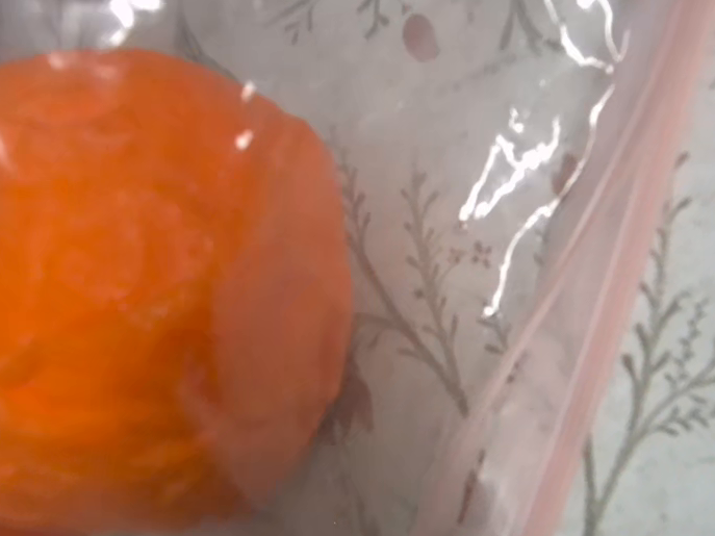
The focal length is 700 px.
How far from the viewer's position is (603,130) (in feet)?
0.346

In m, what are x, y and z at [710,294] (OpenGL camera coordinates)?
(0.049, -0.003, -0.095)

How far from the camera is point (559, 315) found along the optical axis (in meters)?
0.103

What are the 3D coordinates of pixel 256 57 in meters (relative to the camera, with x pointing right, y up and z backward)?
(-0.019, 0.038, -0.137)

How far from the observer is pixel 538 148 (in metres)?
0.109

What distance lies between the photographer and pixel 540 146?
10.9 cm

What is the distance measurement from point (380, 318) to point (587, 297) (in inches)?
1.31

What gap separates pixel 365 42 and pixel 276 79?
0.019 meters

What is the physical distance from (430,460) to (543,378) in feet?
0.069

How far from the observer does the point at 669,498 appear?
0.093 m

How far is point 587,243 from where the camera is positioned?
10.4cm

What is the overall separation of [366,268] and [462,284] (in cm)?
1.7

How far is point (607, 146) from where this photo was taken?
10.5 cm

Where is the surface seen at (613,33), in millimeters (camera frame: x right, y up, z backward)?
(40, 34, -108)

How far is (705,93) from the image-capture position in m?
0.100

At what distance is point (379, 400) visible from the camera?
113 mm

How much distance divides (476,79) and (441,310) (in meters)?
0.037
